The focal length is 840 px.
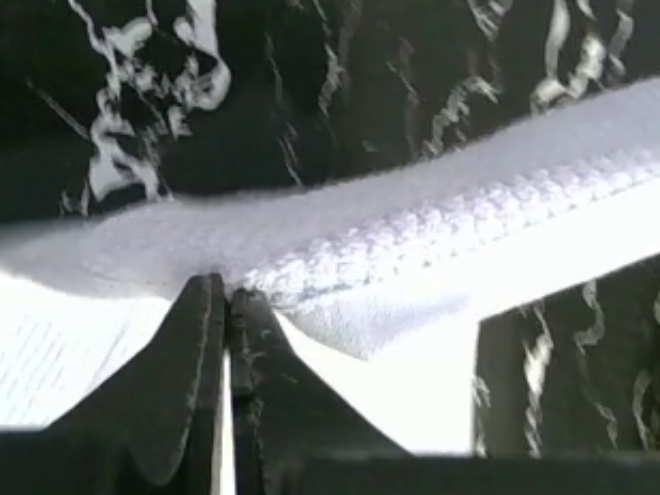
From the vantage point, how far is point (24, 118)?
293mm

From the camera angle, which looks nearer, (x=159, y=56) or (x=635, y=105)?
(x=635, y=105)

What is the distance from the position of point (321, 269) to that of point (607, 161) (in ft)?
0.245

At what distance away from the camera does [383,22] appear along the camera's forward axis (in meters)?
0.369

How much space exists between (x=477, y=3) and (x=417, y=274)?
0.881 ft

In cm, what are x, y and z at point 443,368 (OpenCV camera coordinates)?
(5.3, 5.7, 41.3)

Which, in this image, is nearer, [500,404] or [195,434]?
[195,434]

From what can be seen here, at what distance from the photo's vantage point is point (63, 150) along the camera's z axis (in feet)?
0.992

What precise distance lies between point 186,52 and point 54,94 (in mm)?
56

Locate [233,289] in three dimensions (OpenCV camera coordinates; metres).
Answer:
(-0.016, 0.007, 0.141)

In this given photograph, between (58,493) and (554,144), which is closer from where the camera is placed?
(58,493)

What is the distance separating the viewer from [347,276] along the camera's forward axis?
0.156 meters

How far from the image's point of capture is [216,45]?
0.329 metres

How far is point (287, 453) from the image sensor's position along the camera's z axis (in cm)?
7.4

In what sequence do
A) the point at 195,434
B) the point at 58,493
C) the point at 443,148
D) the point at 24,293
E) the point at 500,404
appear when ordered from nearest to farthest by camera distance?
1. the point at 58,493
2. the point at 195,434
3. the point at 24,293
4. the point at 443,148
5. the point at 500,404

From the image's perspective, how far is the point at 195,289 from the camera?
0.132 m

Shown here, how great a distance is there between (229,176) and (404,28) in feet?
0.356

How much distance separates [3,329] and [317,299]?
0.189m

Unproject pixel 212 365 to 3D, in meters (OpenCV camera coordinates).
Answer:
(-0.014, 0.014, 0.100)

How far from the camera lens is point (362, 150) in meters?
0.373

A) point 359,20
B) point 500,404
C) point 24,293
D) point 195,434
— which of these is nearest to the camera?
point 195,434

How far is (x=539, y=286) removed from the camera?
174 mm

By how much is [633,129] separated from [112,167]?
19.1 centimetres
